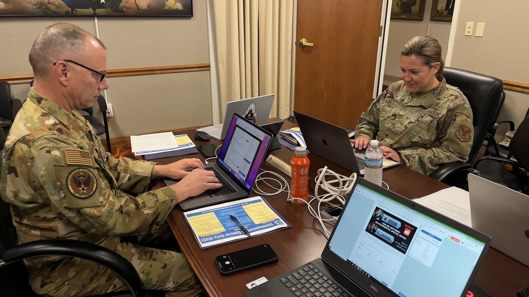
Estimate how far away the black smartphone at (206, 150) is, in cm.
180.7
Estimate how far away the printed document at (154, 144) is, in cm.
190.9
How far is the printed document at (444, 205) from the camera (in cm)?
127.7
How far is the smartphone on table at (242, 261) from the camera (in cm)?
97.9
